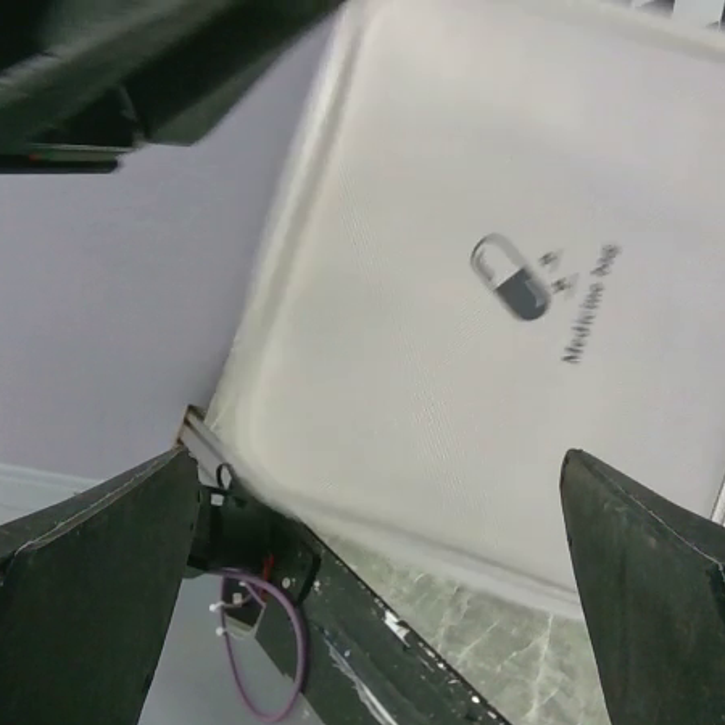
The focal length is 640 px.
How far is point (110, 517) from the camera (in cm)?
10.3
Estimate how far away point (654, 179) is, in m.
0.265
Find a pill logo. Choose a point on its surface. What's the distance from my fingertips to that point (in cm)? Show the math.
Where the fingertips would meet: at (379, 462), depth ~ 14.9 cm
Pill logo: at (498, 265), depth ~ 26.6 cm
Forward = object depth - fingertip depth = 26.6 - 14.9 = 11.7 cm
Right of the fingertips ~ 4.6 cm
Down from the fingertips ~ -6.8 cm
Straight-line distance = sqrt(forward**2 + right**2 + down**2) = sqrt(11.7**2 + 4.6**2 + (-6.8)**2) = 14.3 cm
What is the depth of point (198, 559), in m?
0.603
